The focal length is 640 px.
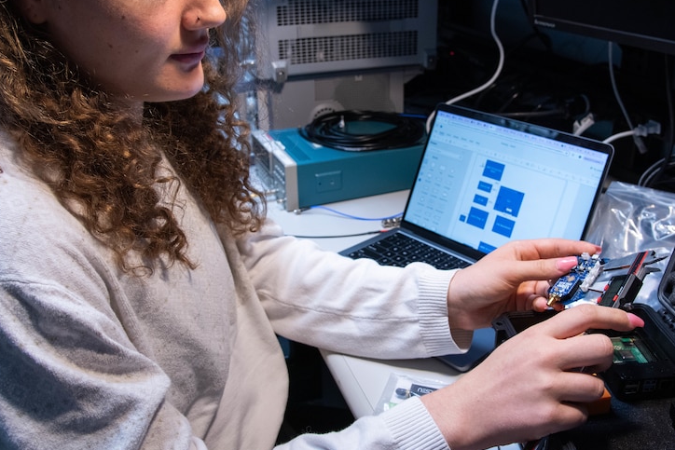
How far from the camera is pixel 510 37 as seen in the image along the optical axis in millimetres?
1869

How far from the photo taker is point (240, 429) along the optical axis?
92cm

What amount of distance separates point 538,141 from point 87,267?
0.76 m

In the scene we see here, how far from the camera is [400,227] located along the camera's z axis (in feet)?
4.22

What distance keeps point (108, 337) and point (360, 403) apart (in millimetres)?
369

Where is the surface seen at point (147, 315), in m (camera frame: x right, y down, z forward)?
(-0.22, 0.10, 0.76)

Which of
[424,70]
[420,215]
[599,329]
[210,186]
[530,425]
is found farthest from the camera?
[424,70]

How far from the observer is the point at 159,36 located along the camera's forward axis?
2.21 ft

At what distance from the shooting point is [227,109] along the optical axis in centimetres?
101

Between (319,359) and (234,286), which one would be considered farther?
(319,359)

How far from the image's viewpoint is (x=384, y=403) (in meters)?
0.85

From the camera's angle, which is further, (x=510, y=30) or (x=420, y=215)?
(x=510, y=30)

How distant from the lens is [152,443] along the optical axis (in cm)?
64

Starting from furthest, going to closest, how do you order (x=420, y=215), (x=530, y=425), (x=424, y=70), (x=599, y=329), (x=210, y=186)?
(x=424, y=70), (x=420, y=215), (x=210, y=186), (x=599, y=329), (x=530, y=425)

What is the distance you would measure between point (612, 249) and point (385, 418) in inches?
24.2

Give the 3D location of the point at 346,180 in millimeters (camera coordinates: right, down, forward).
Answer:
(21, -102, 1438)

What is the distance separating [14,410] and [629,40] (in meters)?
1.05

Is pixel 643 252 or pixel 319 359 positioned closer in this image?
pixel 643 252

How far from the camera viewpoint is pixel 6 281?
58 cm

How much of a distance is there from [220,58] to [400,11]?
0.76 m

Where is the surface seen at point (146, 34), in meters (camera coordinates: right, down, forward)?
(-0.20, -0.20, 0.67)

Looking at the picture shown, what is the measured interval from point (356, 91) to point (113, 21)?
1065mm

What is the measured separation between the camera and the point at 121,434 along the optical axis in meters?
0.61
